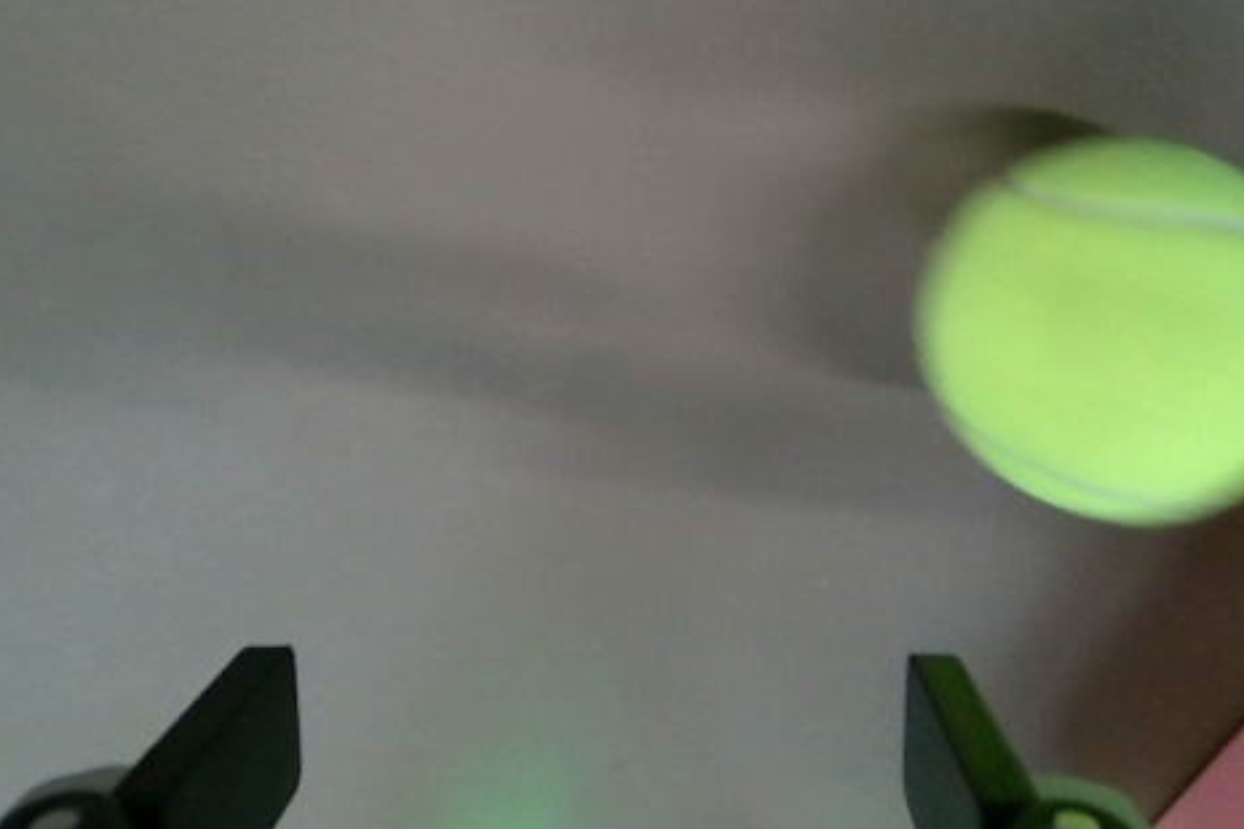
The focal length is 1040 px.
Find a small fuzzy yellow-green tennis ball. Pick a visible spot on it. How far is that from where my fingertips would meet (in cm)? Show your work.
Where the fingertips would meet: pixel (610, 675), depth ≈ 16.4 cm
Small fuzzy yellow-green tennis ball: pixel (1132, 335), depth ≈ 13.0 cm
Forward = object depth − fingertip depth = 13.0 − 16.4 = -3.4 cm
Right of the fingertips ≈ 6.8 cm
Down from the fingertips ≈ -5.5 cm
Straight-line distance = √(forward² + right² + down²) = √((-3.4)² + 6.8² + (-5.5)²) = 9.4 cm
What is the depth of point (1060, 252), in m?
0.133
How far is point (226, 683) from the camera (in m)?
0.135
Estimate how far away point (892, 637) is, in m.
0.240
